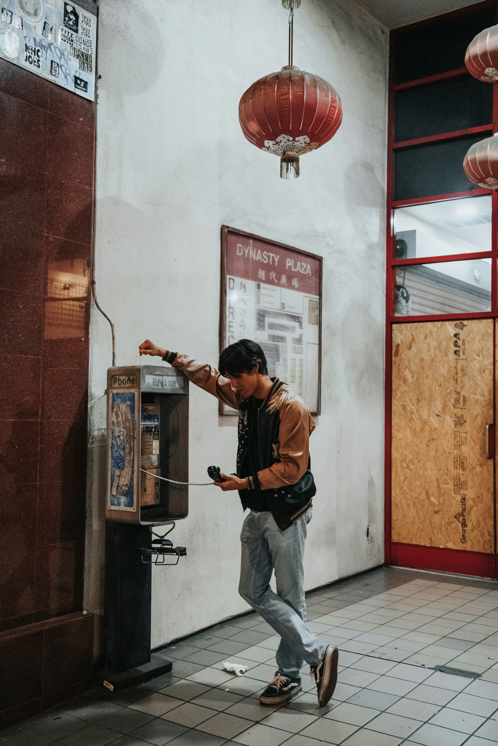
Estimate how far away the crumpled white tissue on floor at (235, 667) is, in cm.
372.9
